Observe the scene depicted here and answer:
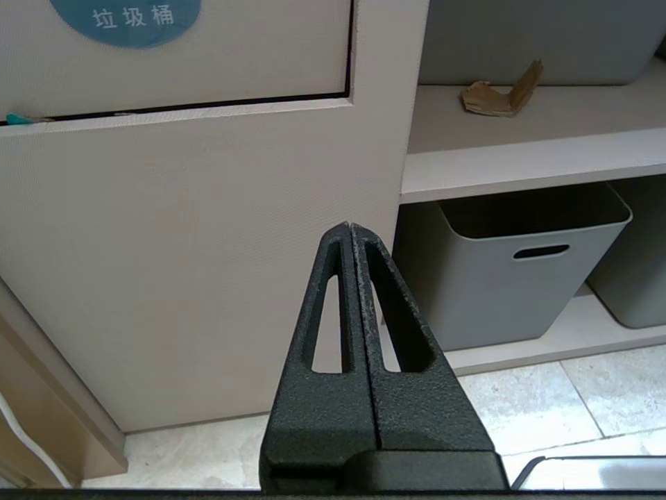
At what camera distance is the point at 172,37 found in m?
0.319

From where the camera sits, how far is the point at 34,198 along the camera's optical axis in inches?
15.05

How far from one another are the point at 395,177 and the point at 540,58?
1.071 ft

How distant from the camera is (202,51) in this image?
33.1 cm

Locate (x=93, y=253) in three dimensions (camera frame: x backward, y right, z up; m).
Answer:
(-0.442, -0.246, -0.004)

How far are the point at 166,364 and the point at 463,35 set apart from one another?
0.588m

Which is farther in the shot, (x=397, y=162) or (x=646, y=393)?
(x=646, y=393)

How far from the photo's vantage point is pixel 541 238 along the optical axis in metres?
0.622

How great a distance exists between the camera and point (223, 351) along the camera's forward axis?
609 millimetres

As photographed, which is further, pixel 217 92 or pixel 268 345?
pixel 268 345

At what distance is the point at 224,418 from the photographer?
2.493 ft

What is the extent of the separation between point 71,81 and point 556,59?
1.920ft

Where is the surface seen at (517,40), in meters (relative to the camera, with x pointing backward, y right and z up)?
(-0.590, 0.236, 0.270)

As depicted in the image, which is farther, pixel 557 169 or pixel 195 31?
pixel 557 169

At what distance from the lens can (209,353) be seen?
605 mm

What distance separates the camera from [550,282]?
70.5 centimetres

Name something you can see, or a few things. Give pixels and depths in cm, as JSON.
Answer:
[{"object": "floor", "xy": [560, 410], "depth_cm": 79.3}]

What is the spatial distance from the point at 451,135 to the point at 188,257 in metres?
0.355
